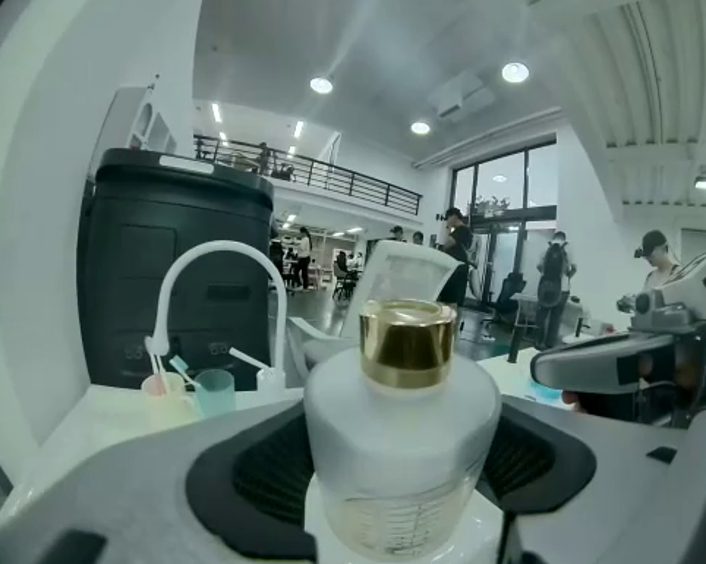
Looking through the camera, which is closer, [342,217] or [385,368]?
[385,368]

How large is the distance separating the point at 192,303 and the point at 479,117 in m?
6.452

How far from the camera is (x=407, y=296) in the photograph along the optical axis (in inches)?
30.41

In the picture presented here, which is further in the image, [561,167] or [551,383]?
[561,167]

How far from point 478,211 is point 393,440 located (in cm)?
637.9

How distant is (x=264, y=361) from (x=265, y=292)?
230 mm

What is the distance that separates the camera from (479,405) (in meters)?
0.069

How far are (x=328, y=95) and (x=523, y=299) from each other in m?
6.163

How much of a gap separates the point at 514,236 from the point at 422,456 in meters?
5.685

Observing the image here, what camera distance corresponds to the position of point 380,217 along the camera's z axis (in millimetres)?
6247

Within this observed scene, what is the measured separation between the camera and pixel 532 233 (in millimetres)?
3836

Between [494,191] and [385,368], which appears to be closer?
[385,368]

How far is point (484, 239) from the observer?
16.221ft

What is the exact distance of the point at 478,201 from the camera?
16.965ft

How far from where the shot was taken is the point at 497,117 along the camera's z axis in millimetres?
3811

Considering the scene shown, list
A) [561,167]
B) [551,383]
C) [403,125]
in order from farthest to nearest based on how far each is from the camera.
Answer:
1. [403,125]
2. [561,167]
3. [551,383]

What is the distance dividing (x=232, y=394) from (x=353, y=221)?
6178 millimetres

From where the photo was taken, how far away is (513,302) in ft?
11.299

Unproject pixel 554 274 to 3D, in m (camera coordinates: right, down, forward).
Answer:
(2.941, -0.132, 2.442)

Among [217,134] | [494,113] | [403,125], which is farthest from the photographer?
[403,125]

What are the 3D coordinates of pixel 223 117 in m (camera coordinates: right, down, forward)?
(-3.274, -3.908, 4.432)

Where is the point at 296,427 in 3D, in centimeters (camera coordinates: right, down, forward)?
(-2.5, 6.0, 8.3)

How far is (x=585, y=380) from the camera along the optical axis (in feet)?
0.293
